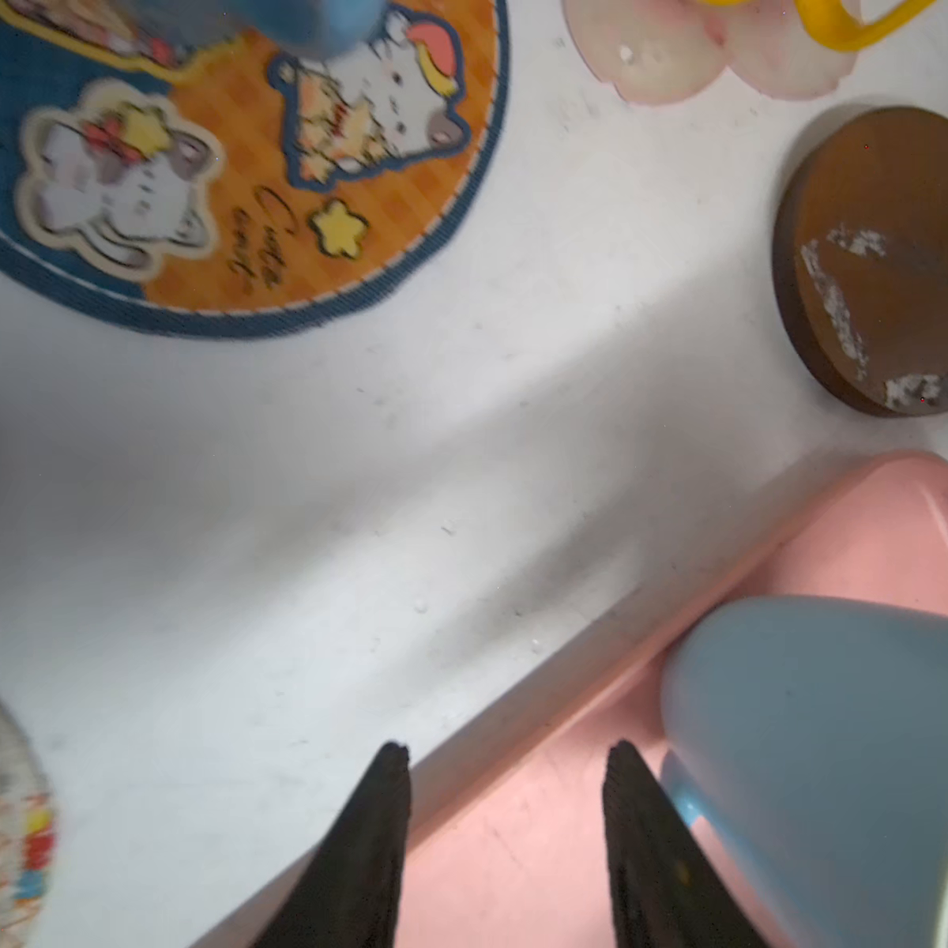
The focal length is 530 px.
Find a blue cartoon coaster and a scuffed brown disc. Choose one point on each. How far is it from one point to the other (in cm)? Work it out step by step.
Blue cartoon coaster: at (210, 163), depth ~ 15.4 cm
Scuffed brown disc: at (897, 261), depth ~ 19.7 cm
Gap in the image plane ~ 23.1 cm
Depth gap = 19.7 - 15.4 = 4.3 cm
Straight-line distance = sqrt(gap in the image plane**2 + depth gap**2) = sqrt(23.1**2 + 4.3**2) = 23.5 cm
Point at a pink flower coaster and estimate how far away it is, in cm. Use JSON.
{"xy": [658, 57], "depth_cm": 18.7}
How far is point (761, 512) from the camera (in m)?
0.195
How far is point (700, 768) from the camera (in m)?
0.143
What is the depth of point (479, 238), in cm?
17.4
